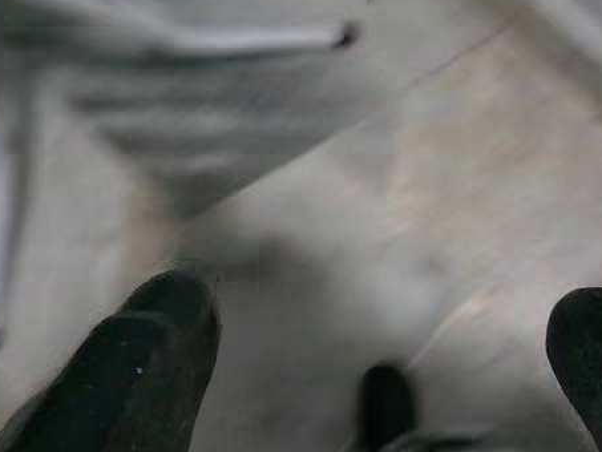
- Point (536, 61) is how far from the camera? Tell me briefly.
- Roughly 705 millimetres.
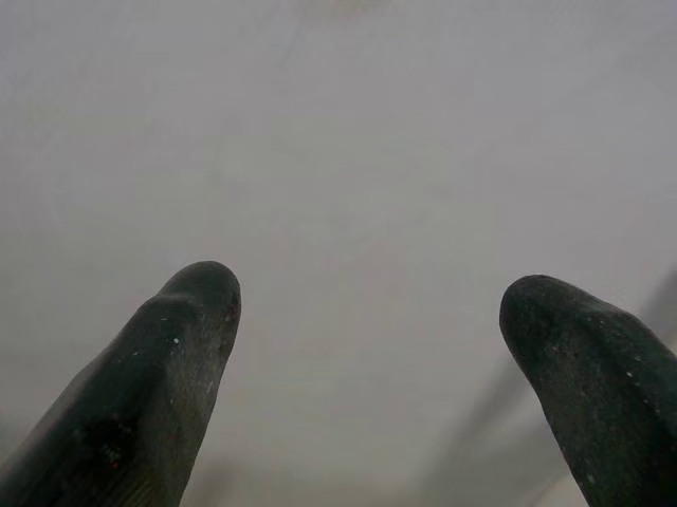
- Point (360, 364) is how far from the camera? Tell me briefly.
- Roughly 330 millimetres.
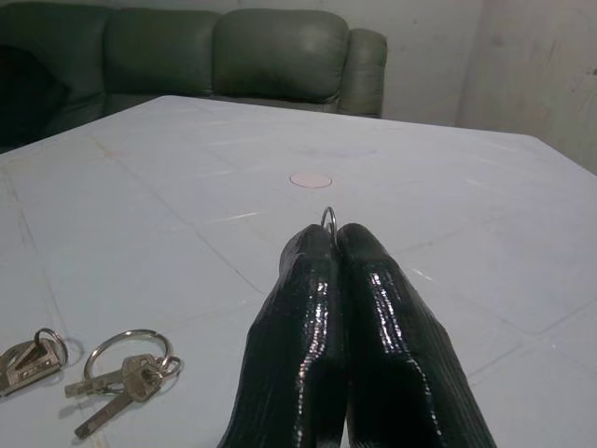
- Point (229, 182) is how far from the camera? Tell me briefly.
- Roughly 429 millimetres.
